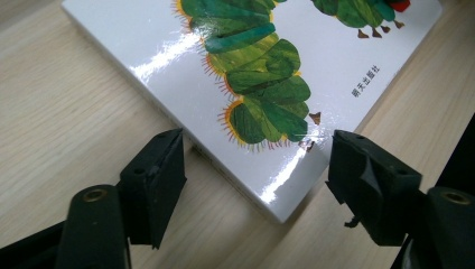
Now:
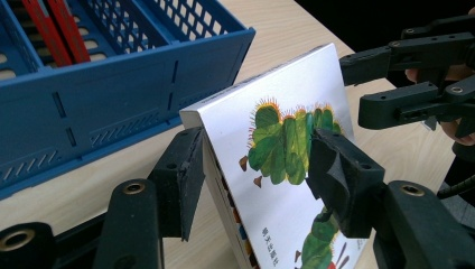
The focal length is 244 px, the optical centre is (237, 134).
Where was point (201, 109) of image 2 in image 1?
moved
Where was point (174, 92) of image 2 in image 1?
out of view
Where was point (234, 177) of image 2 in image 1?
moved
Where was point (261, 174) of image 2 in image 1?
moved
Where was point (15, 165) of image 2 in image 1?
out of view
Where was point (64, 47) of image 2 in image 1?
out of view
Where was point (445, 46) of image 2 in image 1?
out of view
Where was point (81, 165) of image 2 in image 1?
out of view
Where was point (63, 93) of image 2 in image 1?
out of view
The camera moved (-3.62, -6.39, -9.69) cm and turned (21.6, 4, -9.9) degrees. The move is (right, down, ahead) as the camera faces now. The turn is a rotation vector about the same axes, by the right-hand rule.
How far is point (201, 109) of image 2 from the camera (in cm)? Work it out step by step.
Same point in image 1: it moved, so can't triangulate
Estimated depth ≈ 8.8 cm
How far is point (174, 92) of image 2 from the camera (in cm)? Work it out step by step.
Same point in image 1: out of view, so can't triangulate
Estimated depth ≈ 21.5 cm
